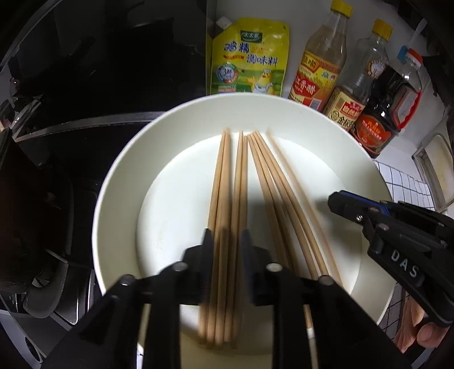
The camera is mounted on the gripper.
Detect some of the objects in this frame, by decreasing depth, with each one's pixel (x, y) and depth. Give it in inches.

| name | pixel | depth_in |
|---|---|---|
| yellow seasoning packet | [251, 55] | 8.5 |
| wooden chopstick | [224, 180] | 7.3 |
| wooden chopstick | [226, 198] | 6.9 |
| wooden chopstick | [211, 222] | 6.4 |
| wooden chopstick | [235, 225] | 6.4 |
| wooden chopstick | [294, 265] | 5.8 |

